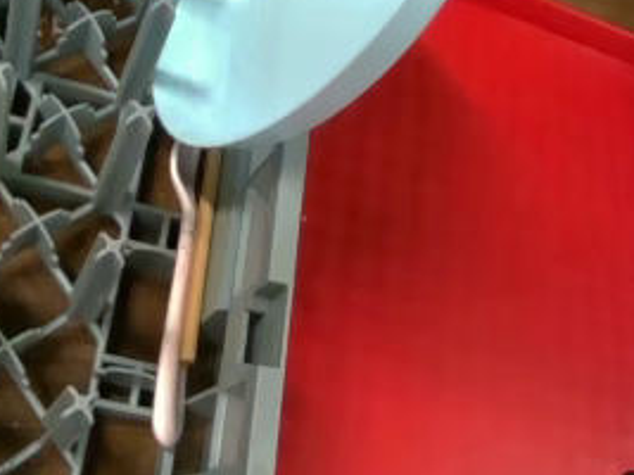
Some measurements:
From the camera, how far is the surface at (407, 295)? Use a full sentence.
In camera coordinates, the surface at (407, 295) has a depth of 39.8 cm.

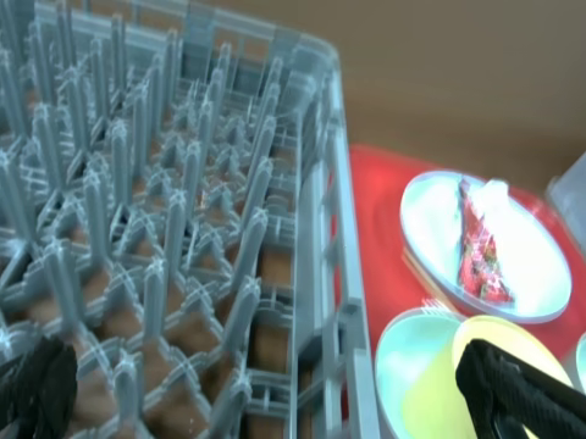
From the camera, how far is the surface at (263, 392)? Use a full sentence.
In camera coordinates, the surface at (263, 392) has a depth of 26.3 cm.

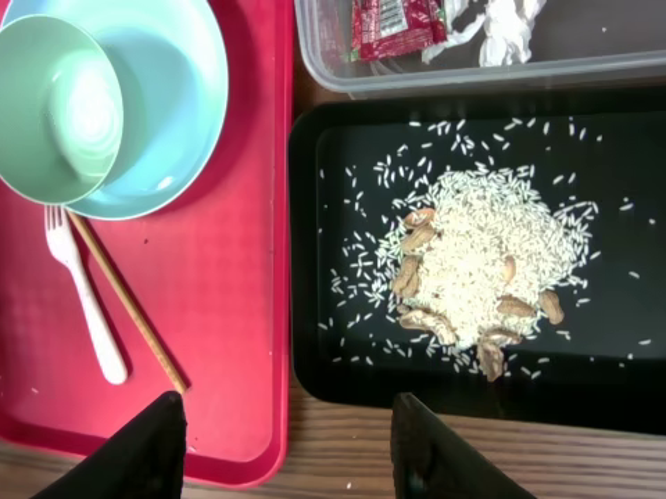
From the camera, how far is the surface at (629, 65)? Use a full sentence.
In camera coordinates, the surface at (629, 65) has a depth of 18.1 cm.

